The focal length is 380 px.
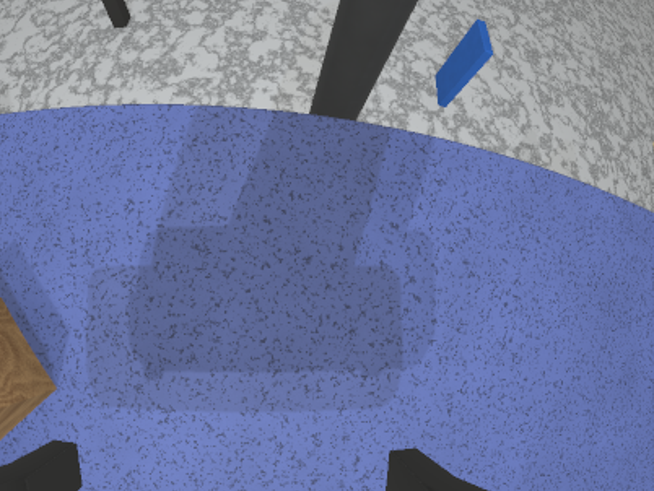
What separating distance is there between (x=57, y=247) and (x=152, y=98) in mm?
1179

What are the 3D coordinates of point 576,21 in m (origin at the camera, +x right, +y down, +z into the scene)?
(1.529, -1.366, 1.707)

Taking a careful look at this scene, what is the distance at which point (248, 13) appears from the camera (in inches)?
49.96

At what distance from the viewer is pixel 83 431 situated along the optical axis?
0.15m

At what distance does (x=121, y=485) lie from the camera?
0.481 ft

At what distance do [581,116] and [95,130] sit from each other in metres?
1.99

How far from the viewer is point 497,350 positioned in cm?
19.9

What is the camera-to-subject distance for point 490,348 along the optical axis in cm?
19.8

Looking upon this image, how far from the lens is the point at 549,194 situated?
0.23m

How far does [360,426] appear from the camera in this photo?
0.18m

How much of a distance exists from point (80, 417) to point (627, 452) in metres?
0.38

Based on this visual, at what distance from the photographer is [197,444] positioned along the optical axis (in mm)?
160

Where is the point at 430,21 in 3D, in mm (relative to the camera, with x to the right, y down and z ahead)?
(467, -959, 1422)

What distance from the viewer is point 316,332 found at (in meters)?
0.18

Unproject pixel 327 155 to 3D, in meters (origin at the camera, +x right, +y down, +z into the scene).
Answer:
(0.001, -0.048, 0.200)
